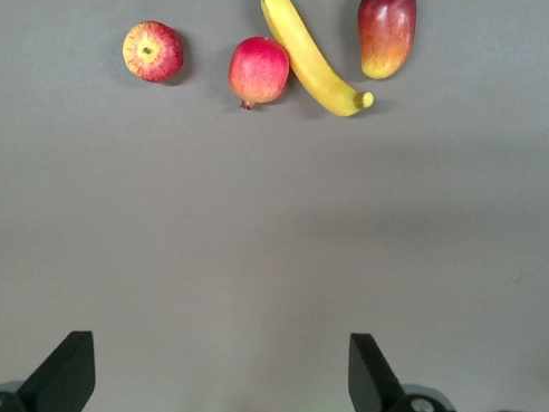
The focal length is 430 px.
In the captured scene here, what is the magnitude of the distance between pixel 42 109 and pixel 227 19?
28.2 cm

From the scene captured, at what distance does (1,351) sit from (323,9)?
2.312 ft

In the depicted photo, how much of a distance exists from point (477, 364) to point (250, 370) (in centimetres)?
34.3

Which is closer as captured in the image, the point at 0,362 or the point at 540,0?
the point at 540,0

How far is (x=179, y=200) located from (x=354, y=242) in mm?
256

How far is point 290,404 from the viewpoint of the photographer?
27.32 inches

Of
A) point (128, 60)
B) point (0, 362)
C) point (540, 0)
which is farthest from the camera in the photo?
point (0, 362)

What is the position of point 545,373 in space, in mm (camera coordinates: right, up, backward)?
(406, -251, -679)

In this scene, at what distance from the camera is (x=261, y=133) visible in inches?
23.05

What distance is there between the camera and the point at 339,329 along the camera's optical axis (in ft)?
2.17

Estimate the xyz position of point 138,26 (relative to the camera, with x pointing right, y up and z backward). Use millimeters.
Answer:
(-161, 213, -496)

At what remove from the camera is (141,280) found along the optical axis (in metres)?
0.64

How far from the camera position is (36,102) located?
0.57 metres

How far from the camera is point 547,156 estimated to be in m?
0.59

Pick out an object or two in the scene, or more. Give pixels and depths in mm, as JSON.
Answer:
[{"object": "slim yellow banana", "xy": [312, 53], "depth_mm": 526}, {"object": "plain pink-red round fruit", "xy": [259, 70], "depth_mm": 497}, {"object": "elongated red-yellow mango", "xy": [387, 22], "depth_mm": 499}]

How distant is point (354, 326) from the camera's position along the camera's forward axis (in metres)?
0.66

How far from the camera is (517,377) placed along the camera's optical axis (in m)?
0.68

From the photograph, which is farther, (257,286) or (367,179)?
(257,286)
